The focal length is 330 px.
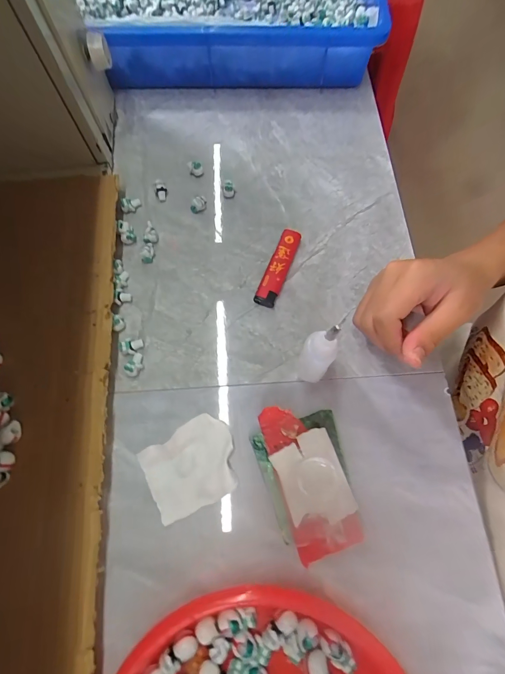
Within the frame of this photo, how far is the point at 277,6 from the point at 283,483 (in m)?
0.56

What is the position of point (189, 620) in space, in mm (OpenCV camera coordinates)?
(-38, 170, 198)

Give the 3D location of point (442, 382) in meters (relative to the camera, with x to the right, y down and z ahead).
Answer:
(0.158, 0.038, 0.272)

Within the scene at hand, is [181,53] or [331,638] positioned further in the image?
[181,53]

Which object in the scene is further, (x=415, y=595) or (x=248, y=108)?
(x=248, y=108)

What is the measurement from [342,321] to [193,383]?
5.49 inches

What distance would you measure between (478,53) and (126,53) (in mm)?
1448

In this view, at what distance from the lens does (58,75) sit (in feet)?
0.84

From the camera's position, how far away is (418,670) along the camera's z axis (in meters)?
0.21

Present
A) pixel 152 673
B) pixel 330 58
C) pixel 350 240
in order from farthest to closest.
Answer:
pixel 330 58 > pixel 350 240 > pixel 152 673

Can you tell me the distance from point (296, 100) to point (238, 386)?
33.8 centimetres

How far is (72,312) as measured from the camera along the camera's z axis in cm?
28.3

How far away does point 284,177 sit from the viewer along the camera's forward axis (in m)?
0.34

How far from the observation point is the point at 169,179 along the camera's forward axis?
340 mm

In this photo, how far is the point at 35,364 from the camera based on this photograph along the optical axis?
0.882 ft

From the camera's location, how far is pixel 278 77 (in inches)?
14.74

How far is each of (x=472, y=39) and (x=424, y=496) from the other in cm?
157.8

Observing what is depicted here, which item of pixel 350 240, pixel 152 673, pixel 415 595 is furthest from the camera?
pixel 350 240

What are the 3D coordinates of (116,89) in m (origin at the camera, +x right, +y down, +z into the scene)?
(-0.156, -0.284, 0.377)

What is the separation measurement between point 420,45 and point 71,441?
1455 millimetres

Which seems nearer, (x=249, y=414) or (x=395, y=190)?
(x=249, y=414)

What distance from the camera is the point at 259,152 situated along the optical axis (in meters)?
0.35

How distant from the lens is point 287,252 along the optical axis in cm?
30.1
